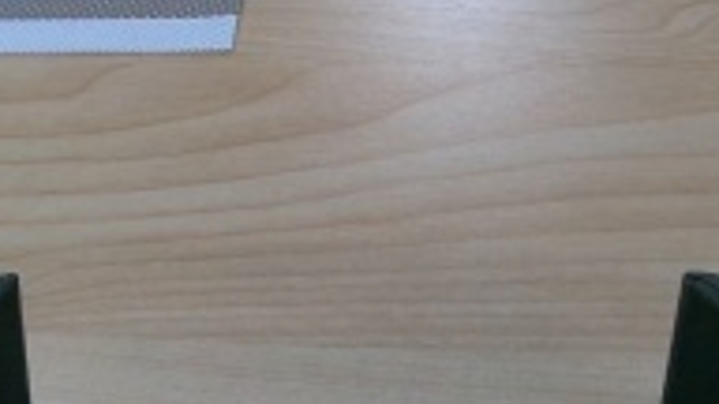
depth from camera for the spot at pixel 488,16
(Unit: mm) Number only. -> 231
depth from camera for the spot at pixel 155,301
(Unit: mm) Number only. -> 170
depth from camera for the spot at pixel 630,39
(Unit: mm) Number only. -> 224
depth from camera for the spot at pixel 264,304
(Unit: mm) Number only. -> 170
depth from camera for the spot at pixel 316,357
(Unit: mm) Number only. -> 162
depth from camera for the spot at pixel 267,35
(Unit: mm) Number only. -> 227
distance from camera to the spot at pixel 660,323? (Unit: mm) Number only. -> 167
